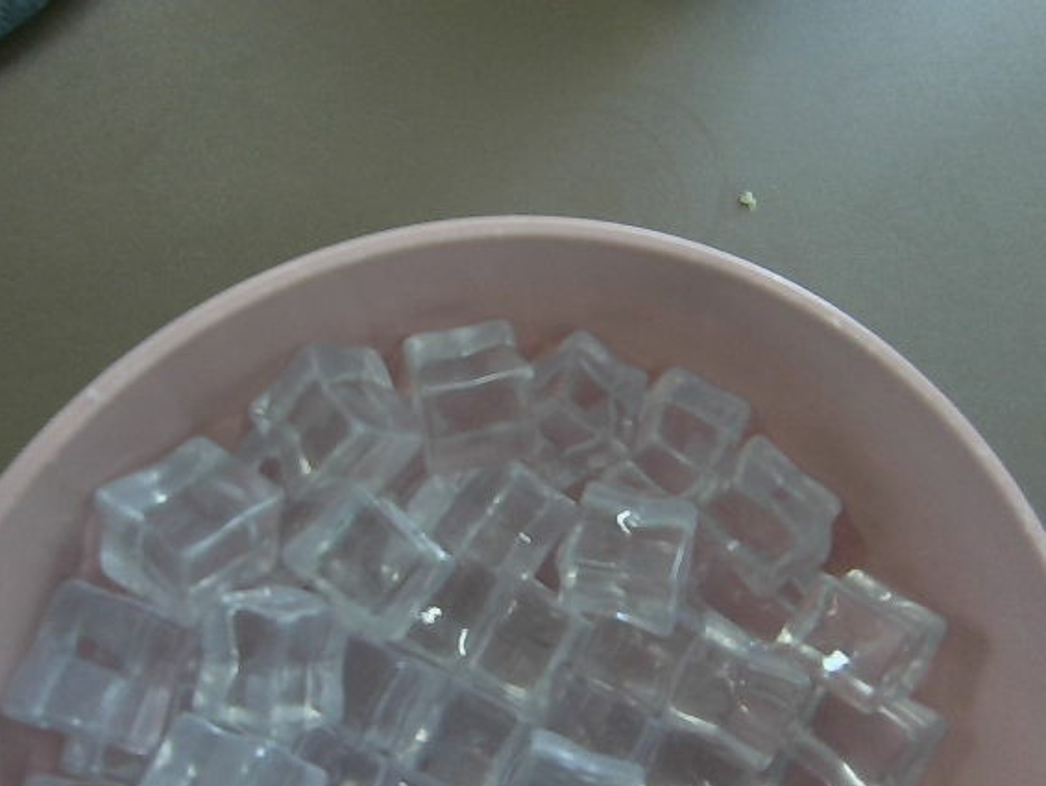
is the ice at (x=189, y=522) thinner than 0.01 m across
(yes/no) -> No
